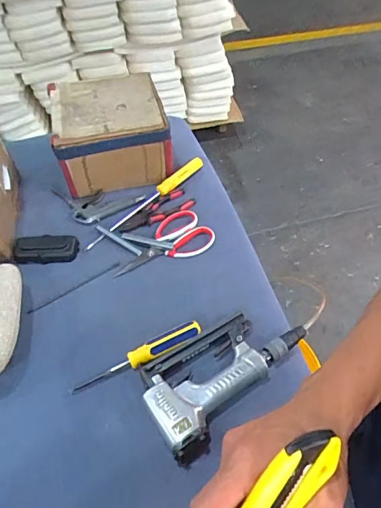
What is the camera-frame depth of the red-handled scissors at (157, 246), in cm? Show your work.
Edge pixels: (118, 271), (212, 246)
Real span parallel to the image plane ≈ 17.4 cm
Span in the image = √((212 − 118)² + (271 − 246)²) = 97 px
Focal length ≈ 410 px
Distance = focal length × real span ÷ span in the image = 410 × 17.4 ÷ 97 = 73.5 cm
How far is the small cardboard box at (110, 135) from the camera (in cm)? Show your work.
Edge pixels: (50, 143), (170, 128)
Real span parallel to the image plane ≈ 24.5 cm
Span in the image = √((170 − 50)² + (143 − 128)²) = 121 px
Distance = focal length × real span ÷ span in the image = 410 × 24.5 ÷ 121 = 83.0 cm
